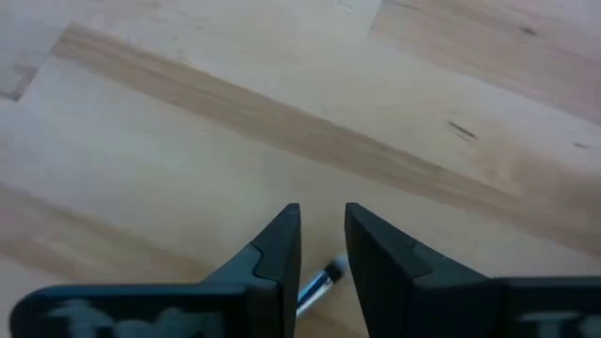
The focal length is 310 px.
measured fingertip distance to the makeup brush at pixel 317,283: 0.03 m
